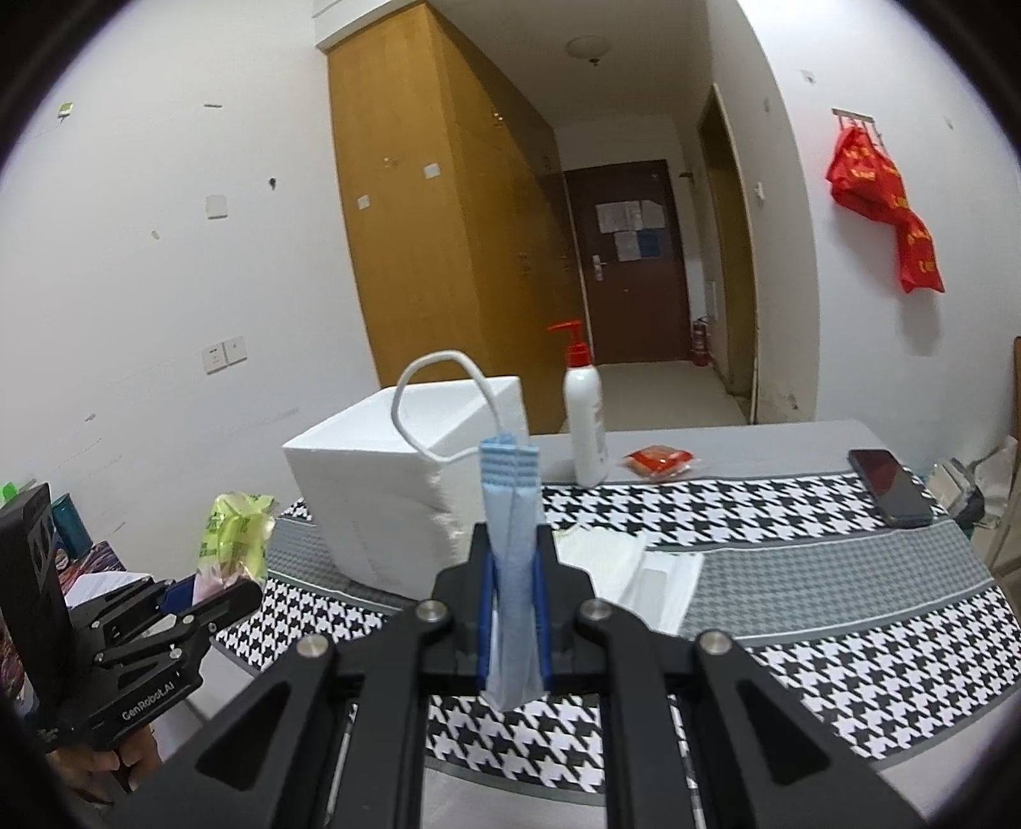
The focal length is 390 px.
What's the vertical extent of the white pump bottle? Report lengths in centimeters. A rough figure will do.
16 cm.
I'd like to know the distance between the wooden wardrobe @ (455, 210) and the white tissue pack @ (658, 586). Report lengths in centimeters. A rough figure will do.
148 cm.
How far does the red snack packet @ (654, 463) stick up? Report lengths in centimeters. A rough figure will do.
3 cm.
